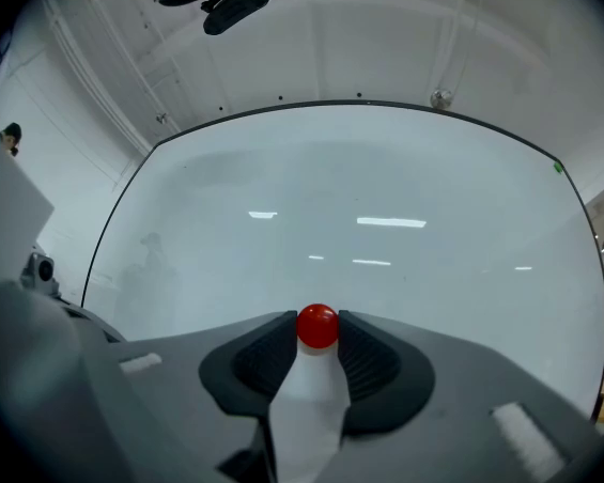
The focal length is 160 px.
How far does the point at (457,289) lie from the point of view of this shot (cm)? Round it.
I'd say 10 cm.
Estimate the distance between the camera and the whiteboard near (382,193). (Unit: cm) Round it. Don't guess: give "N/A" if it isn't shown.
The whiteboard near (382,193) sits about 15 cm away.
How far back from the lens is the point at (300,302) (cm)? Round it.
Close to 13 cm.
